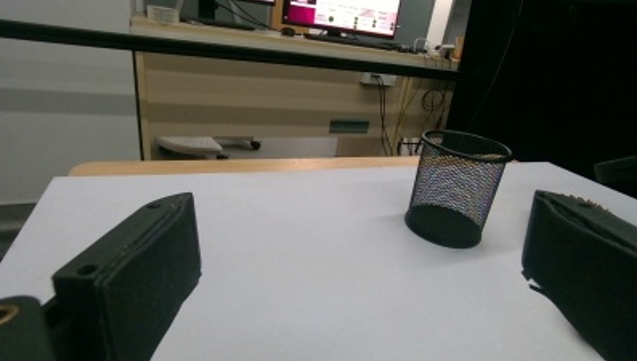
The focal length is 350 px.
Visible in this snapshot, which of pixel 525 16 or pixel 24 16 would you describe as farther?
pixel 525 16

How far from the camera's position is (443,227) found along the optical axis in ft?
1.13

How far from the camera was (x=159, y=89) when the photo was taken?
1.30m

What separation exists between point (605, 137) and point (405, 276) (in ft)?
3.71

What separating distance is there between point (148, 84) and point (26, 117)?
38.9 cm

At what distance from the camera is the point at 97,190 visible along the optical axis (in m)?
0.36

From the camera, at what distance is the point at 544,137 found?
1247 millimetres

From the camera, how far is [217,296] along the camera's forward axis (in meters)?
0.25

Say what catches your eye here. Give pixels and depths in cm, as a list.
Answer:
- cup (459, 188): 32.5 cm
- monitor (344, 10): 172.2 cm

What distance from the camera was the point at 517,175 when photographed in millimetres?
585

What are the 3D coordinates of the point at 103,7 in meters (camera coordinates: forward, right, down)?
(1.097, -0.673, -0.543)

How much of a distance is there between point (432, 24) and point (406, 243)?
3.24m

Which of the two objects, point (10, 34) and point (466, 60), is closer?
point (10, 34)

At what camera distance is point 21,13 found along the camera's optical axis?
3.368 feet

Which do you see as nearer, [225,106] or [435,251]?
[435,251]

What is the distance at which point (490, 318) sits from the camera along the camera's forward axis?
10.21 inches

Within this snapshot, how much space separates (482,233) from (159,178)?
14.51 inches

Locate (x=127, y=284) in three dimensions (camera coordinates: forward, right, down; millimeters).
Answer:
(61, -33, 18)
